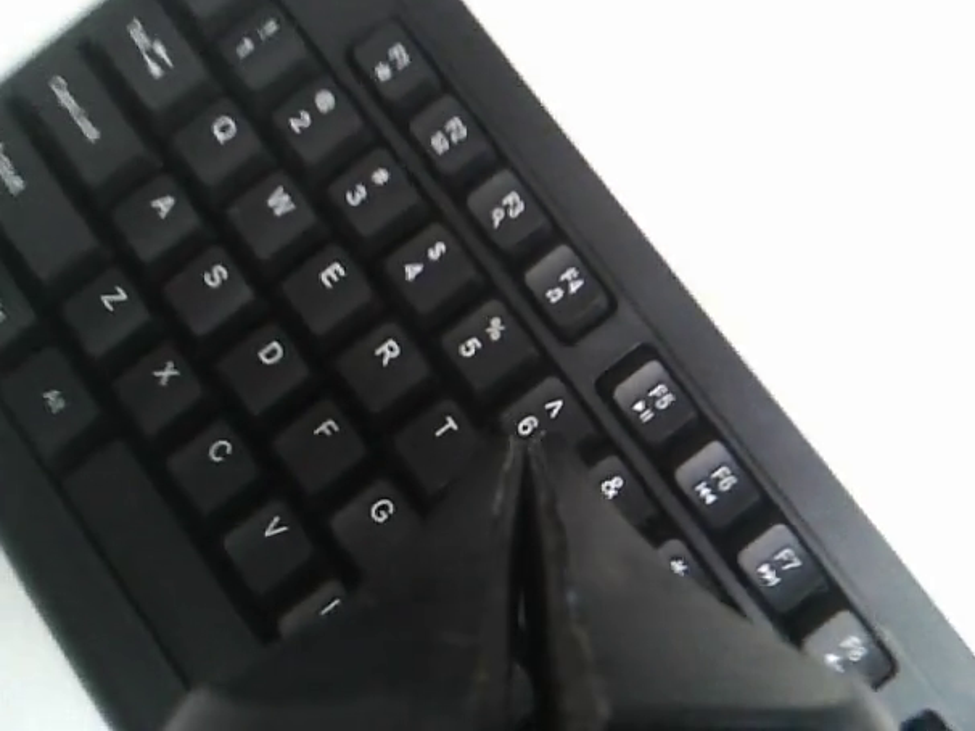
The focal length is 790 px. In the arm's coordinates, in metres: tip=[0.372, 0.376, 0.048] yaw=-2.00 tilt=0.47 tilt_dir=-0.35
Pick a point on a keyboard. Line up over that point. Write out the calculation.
Keyboard: at (312, 256)
Where the gripper would land: (524, 505)
Offset right in the picture: about -0.043 m
Offset up in the picture: about 0.048 m
Picture right, in the arm's axes = (cos(yaw), sin(yaw)) = (cos(-2.00), sin(-2.00)) = (-0.416, -0.909)
Picture up, in the arm's axes = (-sin(yaw), cos(yaw)) = (0.909, -0.416)
Move = offset right * picture right + offset up * picture up = -0.043 * (-0.416, -0.909) + 0.048 * (0.909, -0.416) = (0.062, 0.019) m
Target = tip + move = (0.372, 0.376) + (0.062, 0.019) = (0.434, 0.395) m
Distance to move = sqrt(0.062^2 + 0.019^2) = 0.065 m
Lined up before moving (within 0.02 m)? 0.065 >= 0.02, so no
